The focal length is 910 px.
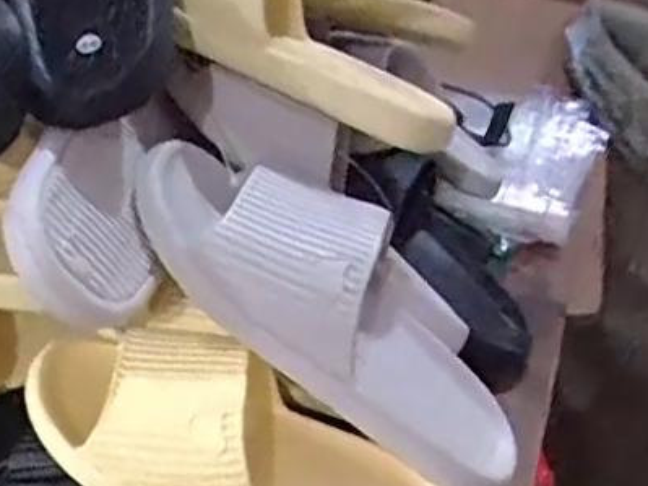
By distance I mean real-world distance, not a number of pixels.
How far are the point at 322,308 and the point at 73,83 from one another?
0.180 meters

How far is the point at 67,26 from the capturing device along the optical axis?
1.590 feet

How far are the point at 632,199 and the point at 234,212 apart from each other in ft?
2.145

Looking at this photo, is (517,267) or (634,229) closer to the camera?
(517,267)

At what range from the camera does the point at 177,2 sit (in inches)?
20.91

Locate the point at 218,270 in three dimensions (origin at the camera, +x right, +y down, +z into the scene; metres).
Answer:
(-0.056, 0.015, 0.477)

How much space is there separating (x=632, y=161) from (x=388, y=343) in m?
0.604

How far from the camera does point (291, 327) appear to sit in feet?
1.571

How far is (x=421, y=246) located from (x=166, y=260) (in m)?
0.272

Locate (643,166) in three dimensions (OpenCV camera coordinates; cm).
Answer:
(36.3, -8.6, 104.3)

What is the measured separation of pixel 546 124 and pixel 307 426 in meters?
0.588

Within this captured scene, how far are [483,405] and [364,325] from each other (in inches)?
3.86

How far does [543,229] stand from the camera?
0.856 metres

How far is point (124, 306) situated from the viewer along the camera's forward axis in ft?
1.462

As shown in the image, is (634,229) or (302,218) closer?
(302,218)

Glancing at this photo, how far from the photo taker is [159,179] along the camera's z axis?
0.498 metres

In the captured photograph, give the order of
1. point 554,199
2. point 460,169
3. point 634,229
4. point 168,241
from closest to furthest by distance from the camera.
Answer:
point 168,241 → point 460,169 → point 554,199 → point 634,229

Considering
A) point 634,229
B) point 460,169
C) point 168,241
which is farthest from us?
point 634,229

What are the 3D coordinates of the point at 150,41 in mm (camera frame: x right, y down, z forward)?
(-97, -112, 505)

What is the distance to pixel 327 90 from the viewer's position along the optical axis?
0.525 metres

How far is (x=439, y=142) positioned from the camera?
53.8 cm

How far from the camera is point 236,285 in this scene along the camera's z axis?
47.8cm

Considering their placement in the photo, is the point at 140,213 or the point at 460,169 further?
the point at 460,169
